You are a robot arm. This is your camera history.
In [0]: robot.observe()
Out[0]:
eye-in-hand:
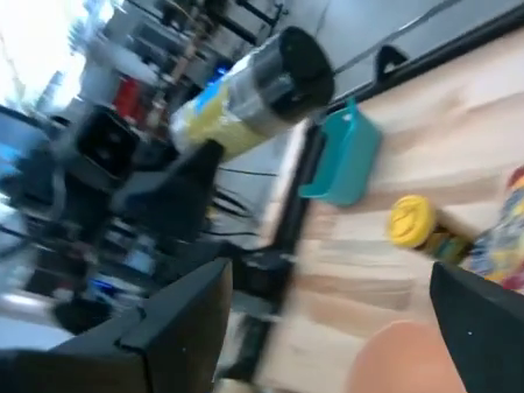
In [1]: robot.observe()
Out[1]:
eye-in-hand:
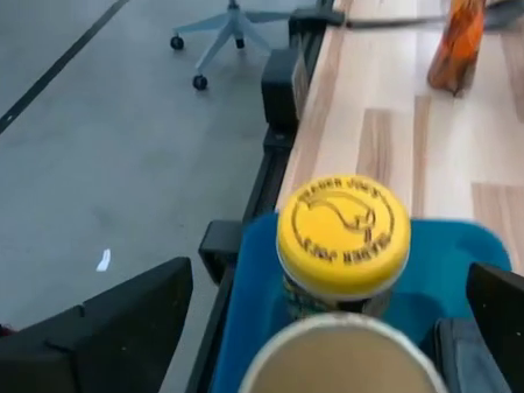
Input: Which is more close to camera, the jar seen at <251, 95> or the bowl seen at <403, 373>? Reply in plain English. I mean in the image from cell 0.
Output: The jar, it seems.
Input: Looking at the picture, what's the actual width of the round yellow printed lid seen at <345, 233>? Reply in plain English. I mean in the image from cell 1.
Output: Approximately 0.047 metres.
